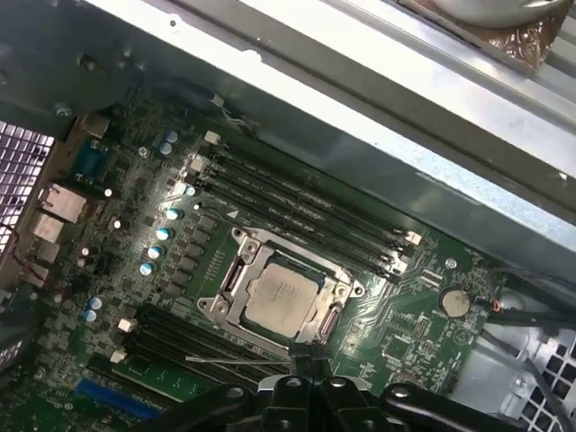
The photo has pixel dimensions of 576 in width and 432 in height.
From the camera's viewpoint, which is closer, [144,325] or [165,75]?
[165,75]

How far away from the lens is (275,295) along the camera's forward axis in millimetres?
247

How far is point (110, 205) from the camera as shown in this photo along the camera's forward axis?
0.814ft

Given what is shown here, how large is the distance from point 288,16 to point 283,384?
264mm

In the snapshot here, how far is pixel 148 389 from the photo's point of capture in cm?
25.3

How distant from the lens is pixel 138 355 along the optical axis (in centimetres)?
24.6

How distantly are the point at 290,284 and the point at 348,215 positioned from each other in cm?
6.4

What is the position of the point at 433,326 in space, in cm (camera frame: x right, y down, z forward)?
(10.8, 7.8, 26.2)

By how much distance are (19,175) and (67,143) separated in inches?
1.37

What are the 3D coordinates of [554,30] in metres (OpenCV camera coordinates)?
(0.198, -0.141, 0.260)

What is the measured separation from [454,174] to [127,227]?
21.7 centimetres

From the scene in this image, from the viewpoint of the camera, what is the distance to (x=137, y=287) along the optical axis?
0.826 feet

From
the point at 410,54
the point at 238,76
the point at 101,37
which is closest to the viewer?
the point at 238,76

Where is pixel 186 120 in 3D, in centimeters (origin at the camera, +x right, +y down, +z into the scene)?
(-7.0, -7.1, 24.8)

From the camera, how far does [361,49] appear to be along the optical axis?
0.28 meters

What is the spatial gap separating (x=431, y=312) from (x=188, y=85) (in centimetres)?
22.4

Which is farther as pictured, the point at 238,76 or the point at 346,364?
the point at 346,364

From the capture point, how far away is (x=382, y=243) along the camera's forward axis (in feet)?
0.83

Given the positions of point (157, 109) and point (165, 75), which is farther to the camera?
point (157, 109)

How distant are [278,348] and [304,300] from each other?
0.04 meters

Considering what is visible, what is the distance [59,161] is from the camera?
0.22 metres

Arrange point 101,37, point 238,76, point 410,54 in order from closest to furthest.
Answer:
1. point 238,76
2. point 101,37
3. point 410,54

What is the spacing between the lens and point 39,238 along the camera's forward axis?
0.23 meters
